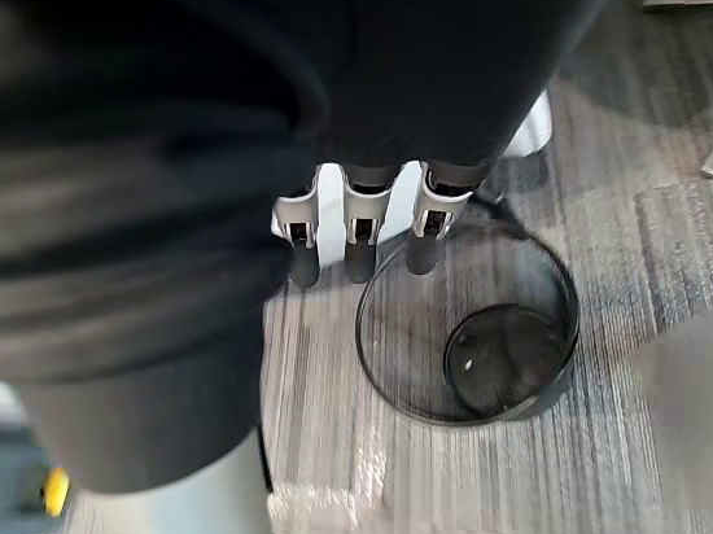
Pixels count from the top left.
nearer item, the spot at pixel (587, 467) vs the spot at pixel (637, 42) = spot at pixel (587, 467)
distance camera to the spot at pixel (565, 244) (inches) = 24.2
depth at the spot at pixel (143, 91) (inches) = 1.7
